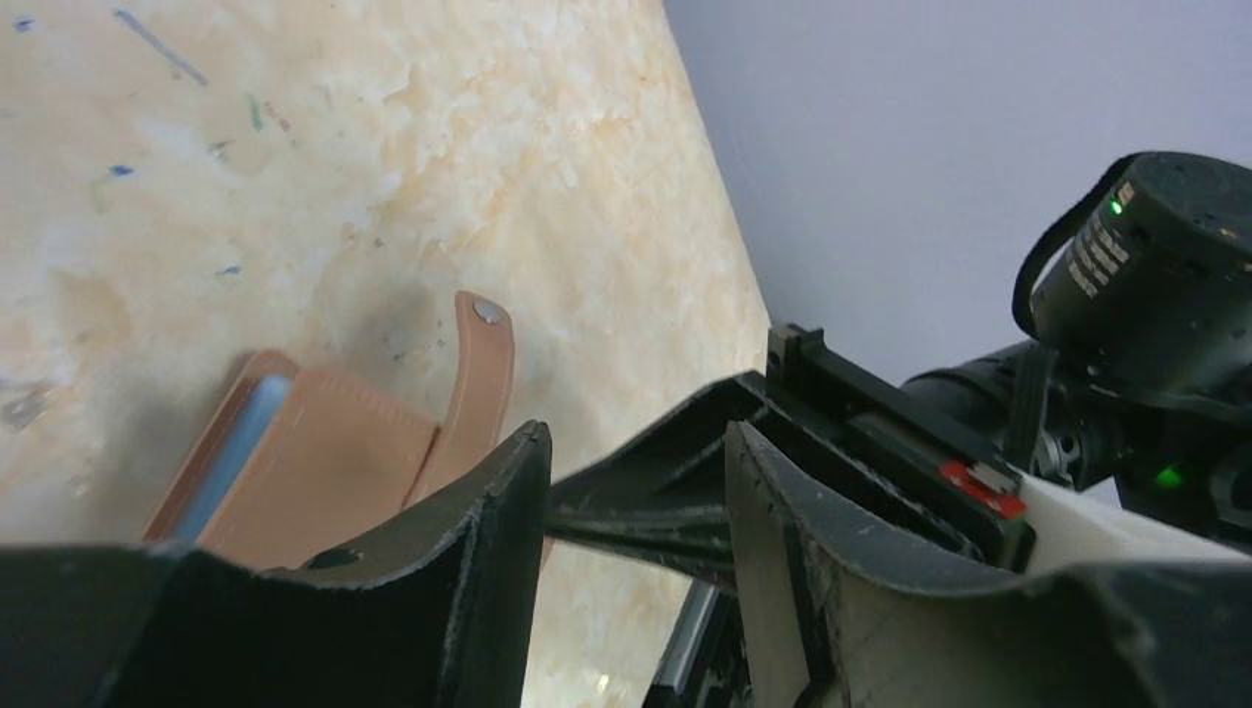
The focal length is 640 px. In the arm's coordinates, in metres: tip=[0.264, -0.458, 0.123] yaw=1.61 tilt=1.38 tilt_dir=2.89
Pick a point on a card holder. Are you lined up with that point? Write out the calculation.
Card holder: pixel (350, 457)
Where the gripper would land, going straight down: (359, 478)
Error right in the picture ≈ -0.004 m
Error up in the picture ≈ 0.006 m
Picture right, in the arm's axes = (cos(yaw), sin(yaw)) = (cos(1.61), sin(1.61)) = (-0.039, 0.999)
Picture up, in the arm's axes = (-sin(yaw), cos(yaw)) = (-0.999, -0.039)
Move = error right × picture right + error up × picture up = -0.004 × (-0.039, 0.999) + 0.006 × (-0.999, -0.039) = (-0.006, -0.004) m
Goal = tip + move = (0.264, -0.458) + (-0.006, -0.004) = (0.258, -0.462) m
Distance to move = √((-0.006)² + (-0.004)²) = 0.007 m
Lined up (within 0.02 m)? 0.007 < 0.02, so yes
